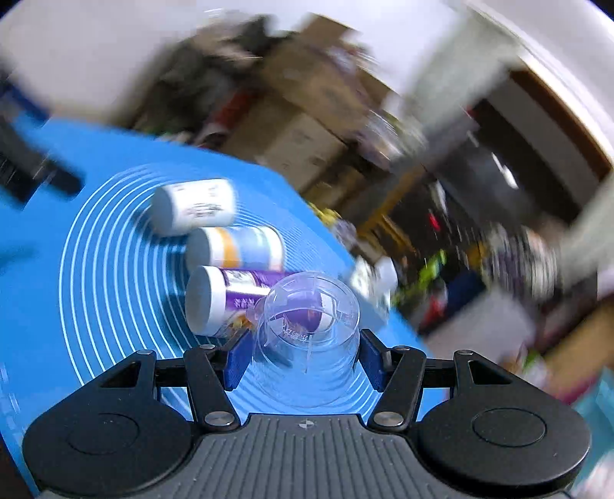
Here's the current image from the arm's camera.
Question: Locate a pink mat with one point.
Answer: The camera can't see the pink mat from here.

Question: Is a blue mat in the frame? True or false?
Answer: true

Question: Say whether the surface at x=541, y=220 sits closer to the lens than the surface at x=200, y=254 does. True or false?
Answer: false

